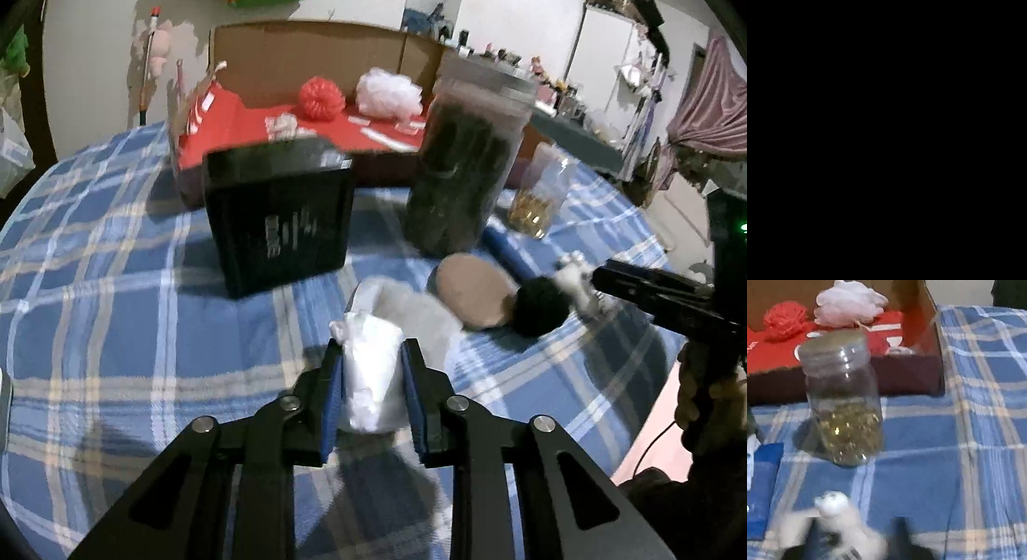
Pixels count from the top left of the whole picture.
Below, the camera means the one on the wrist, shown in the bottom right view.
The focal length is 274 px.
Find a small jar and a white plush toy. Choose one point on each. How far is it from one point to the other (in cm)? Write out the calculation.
Small jar: pixel (846, 406), depth ~ 15.3 cm
White plush toy: pixel (844, 526), depth ~ 12.6 cm
Difference in the image plane ~ 6.1 cm
Depth difference = 15.3 - 12.6 = 2.7 cm
Distance = sqrt(difference in the image plane**2 + depth difference**2) = sqrt(6.1**2 + 2.7**2) = 6.7 cm
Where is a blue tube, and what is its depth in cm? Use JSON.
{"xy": [760, 490], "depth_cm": 16.6}
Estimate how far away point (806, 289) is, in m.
0.386
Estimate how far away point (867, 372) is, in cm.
14.8
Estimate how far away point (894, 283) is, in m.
0.361
